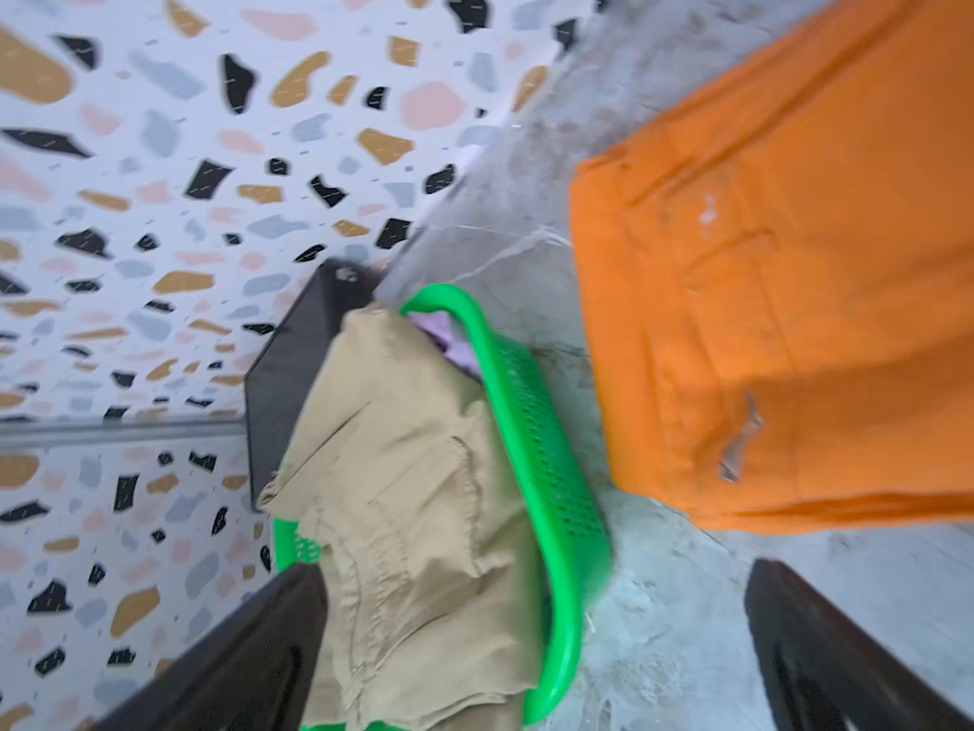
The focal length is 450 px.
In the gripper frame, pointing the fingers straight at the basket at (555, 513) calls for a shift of 7 mm to the right and 109 mm down.
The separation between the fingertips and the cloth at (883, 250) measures 211 mm.
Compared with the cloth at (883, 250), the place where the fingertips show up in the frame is lower.
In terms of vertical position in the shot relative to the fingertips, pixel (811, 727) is further down.
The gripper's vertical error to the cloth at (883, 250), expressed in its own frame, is 26 mm up.
